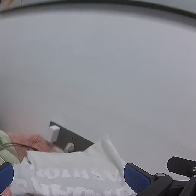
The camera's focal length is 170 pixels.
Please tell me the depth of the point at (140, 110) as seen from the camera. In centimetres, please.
about 56.8 centimetres
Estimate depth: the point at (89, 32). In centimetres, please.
about 65.3 centimetres
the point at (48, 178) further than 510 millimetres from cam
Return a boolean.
false
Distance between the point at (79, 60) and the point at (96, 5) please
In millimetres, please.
about 246 millimetres
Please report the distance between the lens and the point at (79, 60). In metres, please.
about 0.669 metres
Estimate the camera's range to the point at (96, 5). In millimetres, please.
about 637 millimetres
